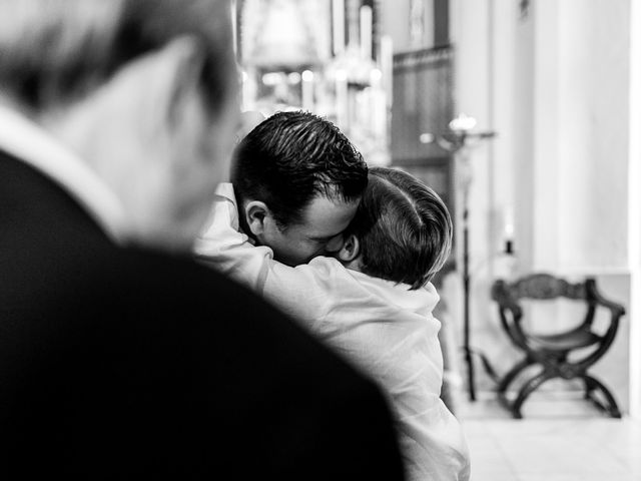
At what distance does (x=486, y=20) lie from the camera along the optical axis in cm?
784

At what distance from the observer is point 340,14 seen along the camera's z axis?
32.3 ft

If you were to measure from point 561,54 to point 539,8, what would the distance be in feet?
1.32

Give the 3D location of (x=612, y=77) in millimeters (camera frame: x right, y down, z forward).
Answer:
(1971, -1099, 5273)

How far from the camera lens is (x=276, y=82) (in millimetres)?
8766

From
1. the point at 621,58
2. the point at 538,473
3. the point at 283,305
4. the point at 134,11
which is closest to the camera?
the point at 134,11

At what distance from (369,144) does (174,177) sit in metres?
7.68

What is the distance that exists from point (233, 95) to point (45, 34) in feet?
0.39

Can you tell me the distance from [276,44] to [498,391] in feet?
16.2

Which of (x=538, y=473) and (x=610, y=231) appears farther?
(x=610, y=231)

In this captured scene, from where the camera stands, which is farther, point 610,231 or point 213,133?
point 610,231

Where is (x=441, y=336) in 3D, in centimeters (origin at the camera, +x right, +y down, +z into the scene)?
(53, 42, 340)

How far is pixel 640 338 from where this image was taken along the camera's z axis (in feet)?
17.3

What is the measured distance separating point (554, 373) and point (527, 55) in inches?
108

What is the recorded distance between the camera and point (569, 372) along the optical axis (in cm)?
501

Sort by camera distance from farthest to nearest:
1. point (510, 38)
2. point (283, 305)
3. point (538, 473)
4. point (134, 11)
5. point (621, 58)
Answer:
point (510, 38)
point (621, 58)
point (538, 473)
point (283, 305)
point (134, 11)

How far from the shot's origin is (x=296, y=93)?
351 inches

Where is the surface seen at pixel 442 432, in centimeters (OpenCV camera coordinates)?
(22, 34, 138)

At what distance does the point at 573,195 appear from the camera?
19.0 ft

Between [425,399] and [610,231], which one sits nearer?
[425,399]

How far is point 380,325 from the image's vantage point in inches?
52.9

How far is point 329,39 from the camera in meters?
9.74

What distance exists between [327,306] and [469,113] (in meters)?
6.88
